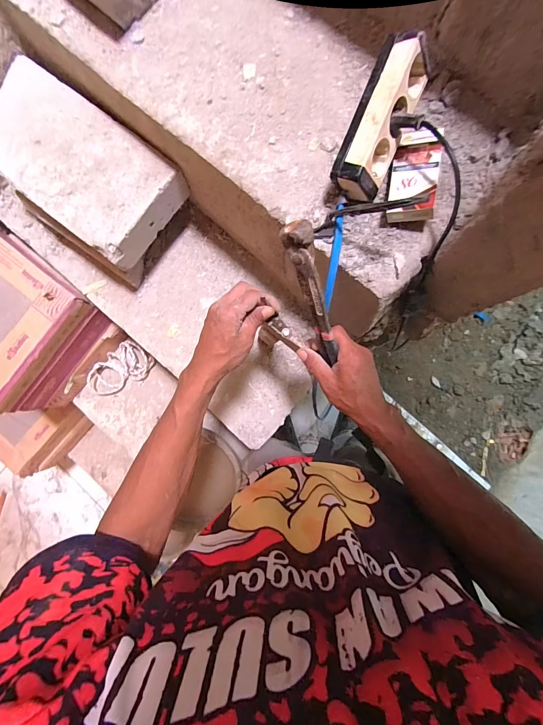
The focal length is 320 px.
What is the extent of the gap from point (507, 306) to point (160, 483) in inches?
68.66

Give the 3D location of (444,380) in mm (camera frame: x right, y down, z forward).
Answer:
(775, 82, 1447)

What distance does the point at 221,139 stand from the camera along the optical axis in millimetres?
447

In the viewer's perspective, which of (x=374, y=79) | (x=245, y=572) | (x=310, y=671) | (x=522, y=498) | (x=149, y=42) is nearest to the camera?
(x=310, y=671)

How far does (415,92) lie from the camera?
14.73 inches

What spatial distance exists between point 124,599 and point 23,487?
1.46 metres

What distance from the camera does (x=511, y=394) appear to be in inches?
57.23

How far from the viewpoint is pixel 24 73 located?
22.82 inches

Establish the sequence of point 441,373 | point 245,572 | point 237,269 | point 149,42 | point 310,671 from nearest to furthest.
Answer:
1. point 310,671
2. point 245,572
3. point 149,42
4. point 237,269
5. point 441,373

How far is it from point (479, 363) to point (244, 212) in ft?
4.64

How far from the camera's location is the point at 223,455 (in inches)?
30.51

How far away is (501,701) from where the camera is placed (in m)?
0.16

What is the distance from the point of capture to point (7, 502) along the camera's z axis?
1349 mm

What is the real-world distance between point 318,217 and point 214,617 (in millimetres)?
421

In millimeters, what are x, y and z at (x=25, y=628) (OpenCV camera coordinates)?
(-169, 183, 222)

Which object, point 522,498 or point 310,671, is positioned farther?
point 522,498

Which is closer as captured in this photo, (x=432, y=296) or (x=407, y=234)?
(x=407, y=234)

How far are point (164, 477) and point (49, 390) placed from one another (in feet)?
2.06

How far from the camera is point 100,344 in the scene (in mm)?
851

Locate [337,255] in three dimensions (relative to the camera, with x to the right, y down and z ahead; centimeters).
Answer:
(8.5, -13.7, 41.4)

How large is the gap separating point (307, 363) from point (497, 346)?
4.810 ft

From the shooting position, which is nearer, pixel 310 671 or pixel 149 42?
pixel 310 671

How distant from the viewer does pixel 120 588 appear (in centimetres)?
26.4
